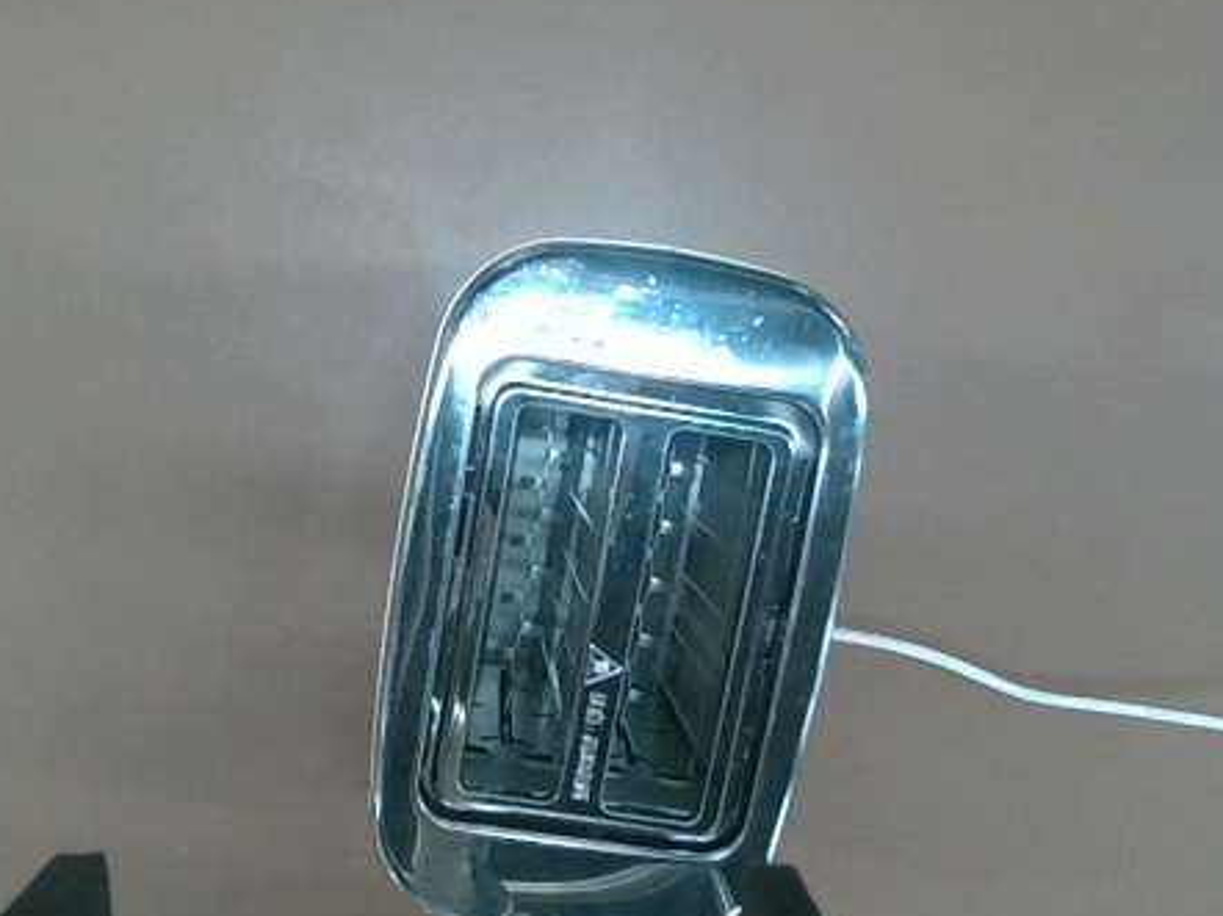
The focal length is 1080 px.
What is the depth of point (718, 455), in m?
0.406
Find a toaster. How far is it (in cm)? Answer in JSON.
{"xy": [615, 590], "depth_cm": 37.1}
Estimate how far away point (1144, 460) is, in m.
0.551
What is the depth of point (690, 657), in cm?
42.6
